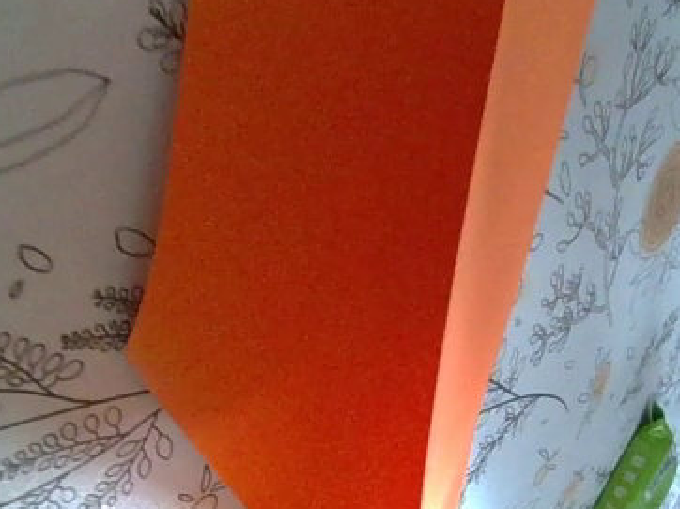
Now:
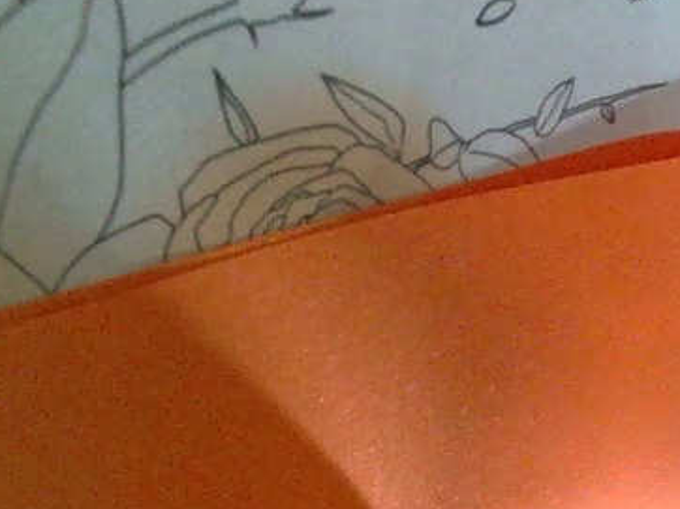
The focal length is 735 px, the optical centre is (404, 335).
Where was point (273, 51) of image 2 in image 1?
out of view
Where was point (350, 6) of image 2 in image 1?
out of view
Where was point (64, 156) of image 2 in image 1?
out of view
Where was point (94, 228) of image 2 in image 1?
out of view
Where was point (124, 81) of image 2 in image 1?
out of view
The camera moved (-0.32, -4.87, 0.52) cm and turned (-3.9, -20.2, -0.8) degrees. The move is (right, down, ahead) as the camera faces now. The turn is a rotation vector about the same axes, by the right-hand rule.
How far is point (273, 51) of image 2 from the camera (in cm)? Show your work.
In image 1: out of view, so can't triangulate
Depth by eye: about 5.6 cm
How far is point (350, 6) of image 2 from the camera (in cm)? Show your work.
In image 1: out of view, so can't triangulate
Depth by eye: about 5.8 cm
